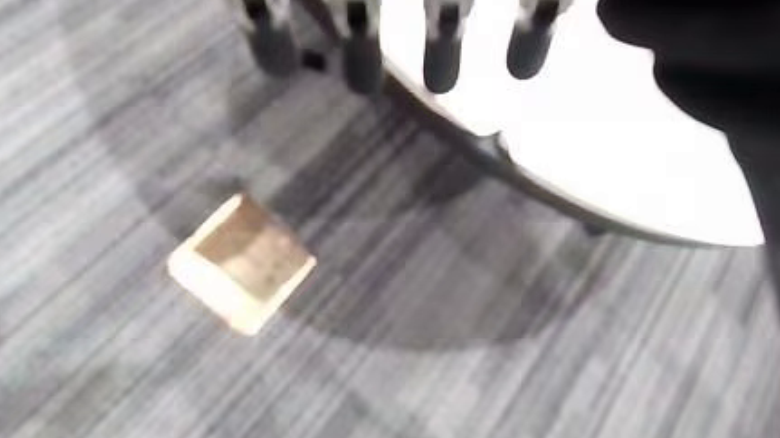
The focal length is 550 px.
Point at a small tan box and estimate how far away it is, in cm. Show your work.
Position in the image: (218, 274)
Opposite edges: (204, 304), (277, 221)
Size in pixels = √((277 − 204)² + (304 − 221)²) = 111 px
Actual size ≈ 11.9 cm
Distance from the camera = focal length × actual size / size in pixels = 550 × 11.9 / 111 = 59.0 cm
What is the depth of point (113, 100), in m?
0.593
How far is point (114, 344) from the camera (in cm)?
55.0
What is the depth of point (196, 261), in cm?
60.2
